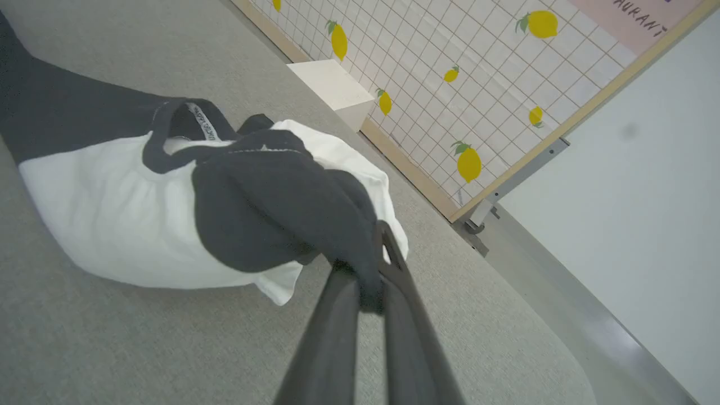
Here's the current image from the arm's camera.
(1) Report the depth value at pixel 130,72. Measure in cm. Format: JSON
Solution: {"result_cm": 31.4}
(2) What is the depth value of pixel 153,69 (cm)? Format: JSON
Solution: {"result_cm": 33.2}
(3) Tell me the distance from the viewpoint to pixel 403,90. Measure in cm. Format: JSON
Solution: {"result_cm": 87.1}
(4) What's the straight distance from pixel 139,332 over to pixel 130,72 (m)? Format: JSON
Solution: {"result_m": 0.294}
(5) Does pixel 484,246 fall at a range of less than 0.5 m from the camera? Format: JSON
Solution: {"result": false}
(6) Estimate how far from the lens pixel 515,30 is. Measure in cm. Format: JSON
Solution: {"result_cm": 62.6}
